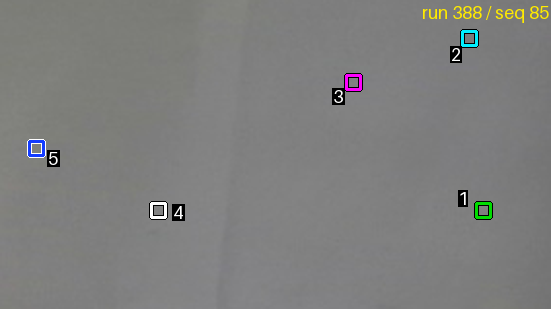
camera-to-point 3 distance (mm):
512
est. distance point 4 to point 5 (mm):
81
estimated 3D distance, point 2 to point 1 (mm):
108
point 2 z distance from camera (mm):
504
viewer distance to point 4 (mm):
541
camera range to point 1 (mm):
539
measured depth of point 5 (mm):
530
